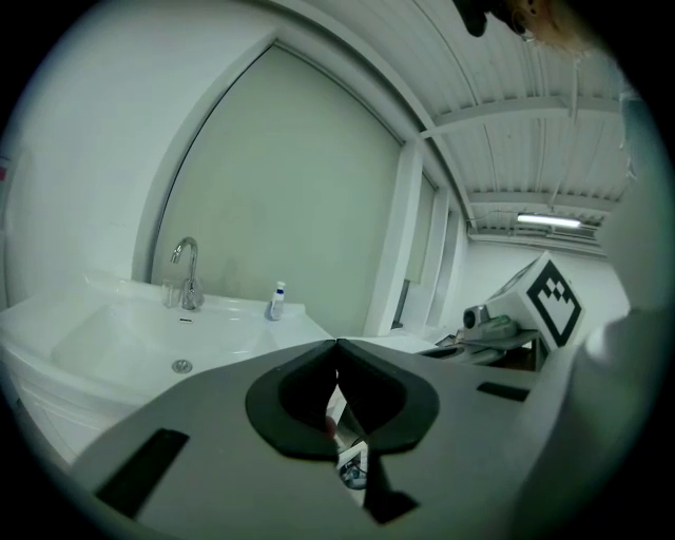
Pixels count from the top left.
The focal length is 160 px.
Need depth of pixel 346,331 from the camera. It's about 131.7cm away.
Check whether pixel 403,326 lies at a greater depth than pixel 295,365. True or false? True
Please report the distance between the lens and pixel 301,157. Approximately 85.5cm.
Distance between pixel 350,143 and pixel 301,157 please Estimated: 48.9cm.
What's the depth of pixel 348,228 in this frame? Its depth is about 116.7cm.
